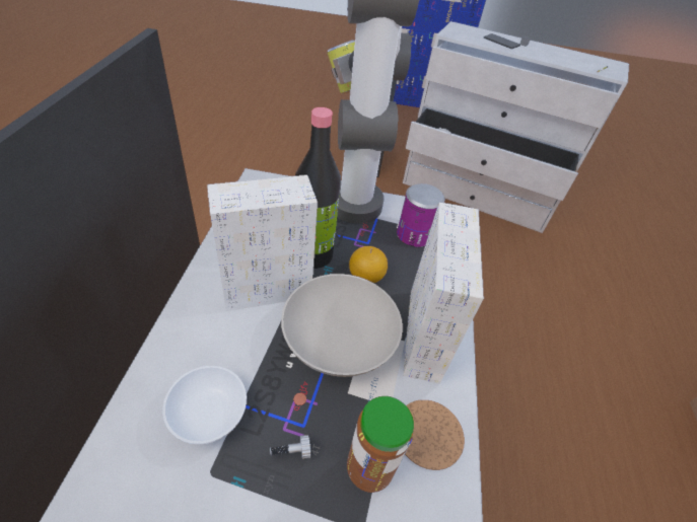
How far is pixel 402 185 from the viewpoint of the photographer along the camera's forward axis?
2564 mm

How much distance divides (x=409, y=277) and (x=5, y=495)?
0.748 m

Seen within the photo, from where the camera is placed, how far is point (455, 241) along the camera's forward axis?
23.62 inches

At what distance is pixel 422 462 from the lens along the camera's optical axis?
60.5 centimetres

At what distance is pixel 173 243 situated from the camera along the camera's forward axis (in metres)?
1.089

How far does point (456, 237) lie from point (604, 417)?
148.7cm

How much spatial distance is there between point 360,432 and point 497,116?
1943 mm

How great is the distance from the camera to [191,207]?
1.149m

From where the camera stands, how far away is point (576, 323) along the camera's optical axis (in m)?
1.989

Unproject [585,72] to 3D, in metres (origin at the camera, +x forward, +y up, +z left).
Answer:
(1.826, 0.779, -0.978)

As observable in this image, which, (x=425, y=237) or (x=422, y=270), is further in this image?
(x=425, y=237)

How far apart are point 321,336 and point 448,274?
261 mm

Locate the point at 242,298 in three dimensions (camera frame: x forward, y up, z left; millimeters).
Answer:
(729, -63, 177)

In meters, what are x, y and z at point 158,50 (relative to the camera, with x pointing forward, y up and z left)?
(0.848, 0.421, 0.379)

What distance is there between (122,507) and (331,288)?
0.418 meters

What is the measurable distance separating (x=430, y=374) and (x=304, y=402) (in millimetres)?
194

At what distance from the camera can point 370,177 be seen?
0.875 meters

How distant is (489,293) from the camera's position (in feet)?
6.757

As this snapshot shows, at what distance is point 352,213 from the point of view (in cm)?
90.2
